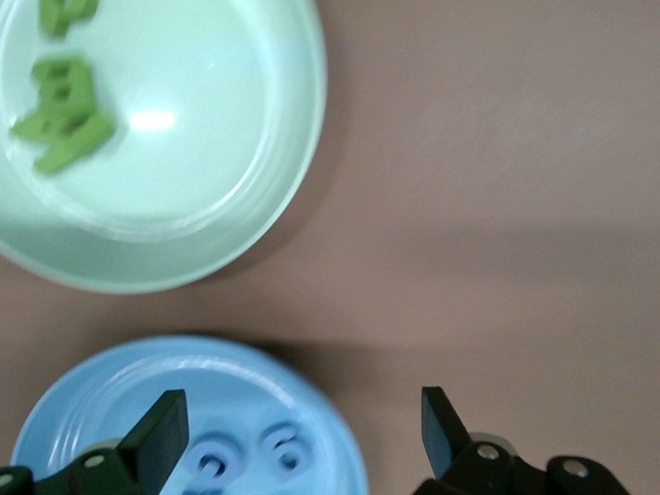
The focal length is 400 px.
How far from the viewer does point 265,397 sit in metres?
0.228

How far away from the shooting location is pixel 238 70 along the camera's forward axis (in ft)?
0.675

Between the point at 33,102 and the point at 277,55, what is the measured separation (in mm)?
131

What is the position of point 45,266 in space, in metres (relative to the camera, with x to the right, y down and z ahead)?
(-0.136, 0.008, 0.187)

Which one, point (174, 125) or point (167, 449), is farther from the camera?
point (174, 125)

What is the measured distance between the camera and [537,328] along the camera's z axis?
9.08 inches

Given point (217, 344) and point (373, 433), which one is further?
point (373, 433)

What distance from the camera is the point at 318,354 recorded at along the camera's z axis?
233 millimetres

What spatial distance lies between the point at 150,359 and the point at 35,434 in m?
0.069

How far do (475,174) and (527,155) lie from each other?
3.0cm

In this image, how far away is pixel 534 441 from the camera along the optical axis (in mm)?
241

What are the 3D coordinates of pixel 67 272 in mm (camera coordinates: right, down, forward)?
(-127, 11, 189)

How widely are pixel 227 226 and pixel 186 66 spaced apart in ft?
0.281

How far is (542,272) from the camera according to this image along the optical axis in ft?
0.741

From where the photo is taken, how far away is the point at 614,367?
23.5 centimetres

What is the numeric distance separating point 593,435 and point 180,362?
0.820ft

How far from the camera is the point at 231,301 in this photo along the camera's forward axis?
22.7 cm

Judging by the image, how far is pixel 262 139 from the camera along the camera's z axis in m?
0.210

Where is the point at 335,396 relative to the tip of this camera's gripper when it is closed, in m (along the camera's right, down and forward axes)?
(0.013, 0.028, 0.073)

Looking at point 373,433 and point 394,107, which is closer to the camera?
point 394,107

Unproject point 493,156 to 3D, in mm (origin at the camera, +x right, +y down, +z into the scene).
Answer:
(88, -51, 216)

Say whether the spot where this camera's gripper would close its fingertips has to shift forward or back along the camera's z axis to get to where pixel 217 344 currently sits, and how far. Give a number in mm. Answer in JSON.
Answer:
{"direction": "forward", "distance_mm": 51}

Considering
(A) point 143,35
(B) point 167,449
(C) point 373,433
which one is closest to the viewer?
(B) point 167,449

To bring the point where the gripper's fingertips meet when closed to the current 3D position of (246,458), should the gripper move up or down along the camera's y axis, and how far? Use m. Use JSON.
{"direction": "down", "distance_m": 0.064}

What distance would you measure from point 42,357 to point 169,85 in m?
0.173

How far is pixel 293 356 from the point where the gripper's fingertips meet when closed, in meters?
0.070

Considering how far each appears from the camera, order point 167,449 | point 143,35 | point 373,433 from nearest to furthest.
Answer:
point 167,449 → point 143,35 → point 373,433
